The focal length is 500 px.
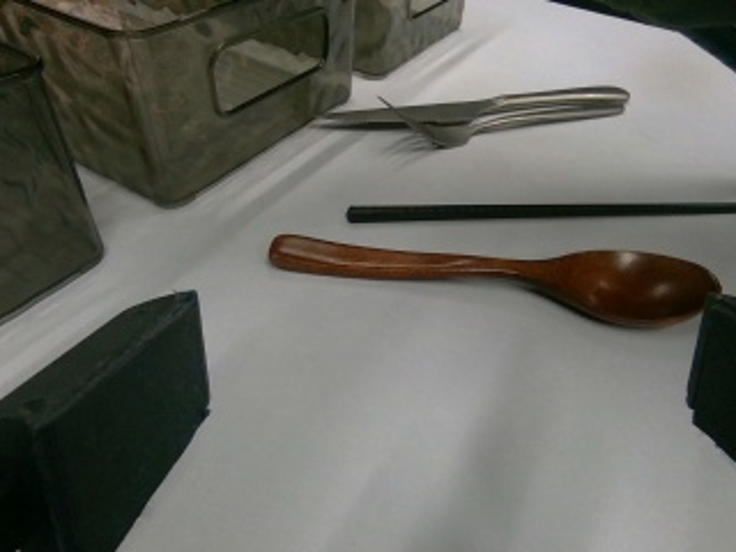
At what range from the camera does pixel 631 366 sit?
0.188m

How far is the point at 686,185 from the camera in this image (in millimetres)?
281

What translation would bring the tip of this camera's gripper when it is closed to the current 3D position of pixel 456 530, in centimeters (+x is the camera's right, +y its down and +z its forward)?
(0.8, 6.7, 3.1)

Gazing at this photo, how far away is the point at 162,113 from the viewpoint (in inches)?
8.11

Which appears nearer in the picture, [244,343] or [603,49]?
[244,343]

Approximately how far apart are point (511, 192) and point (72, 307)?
208 mm

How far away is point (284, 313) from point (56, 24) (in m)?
0.142

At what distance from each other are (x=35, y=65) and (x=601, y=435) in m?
0.219

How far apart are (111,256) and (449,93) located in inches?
9.32

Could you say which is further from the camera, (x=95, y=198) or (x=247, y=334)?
(x=95, y=198)

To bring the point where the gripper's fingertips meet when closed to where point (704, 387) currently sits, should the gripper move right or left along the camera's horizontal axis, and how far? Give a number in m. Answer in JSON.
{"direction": "right", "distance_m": 0.038}

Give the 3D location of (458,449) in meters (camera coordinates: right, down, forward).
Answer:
(0.030, 0.057, 0.161)

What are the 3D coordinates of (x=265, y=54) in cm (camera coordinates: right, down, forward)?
(-4.9, -10.7, 24.3)

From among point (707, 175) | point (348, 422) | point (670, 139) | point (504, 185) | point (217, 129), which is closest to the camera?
point (348, 422)

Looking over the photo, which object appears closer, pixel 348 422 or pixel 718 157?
pixel 348 422

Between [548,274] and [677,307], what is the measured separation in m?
0.053

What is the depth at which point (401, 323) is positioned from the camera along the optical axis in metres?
0.197

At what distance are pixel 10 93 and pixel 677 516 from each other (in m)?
0.242

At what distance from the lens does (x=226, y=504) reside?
146 mm

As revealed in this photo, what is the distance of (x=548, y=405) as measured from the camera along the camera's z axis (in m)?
0.174

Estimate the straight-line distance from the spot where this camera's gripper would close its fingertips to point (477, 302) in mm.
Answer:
99

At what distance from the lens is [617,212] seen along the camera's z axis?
254mm

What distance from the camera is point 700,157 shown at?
0.305 m

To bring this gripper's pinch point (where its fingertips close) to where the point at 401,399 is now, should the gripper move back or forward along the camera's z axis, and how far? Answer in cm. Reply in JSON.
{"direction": "forward", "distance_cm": 6.1}

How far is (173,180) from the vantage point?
0.226 metres

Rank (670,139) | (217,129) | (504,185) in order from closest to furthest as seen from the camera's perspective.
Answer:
(217,129) → (504,185) → (670,139)

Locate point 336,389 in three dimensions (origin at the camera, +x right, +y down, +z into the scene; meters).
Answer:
(-0.010, 0.039, 0.174)
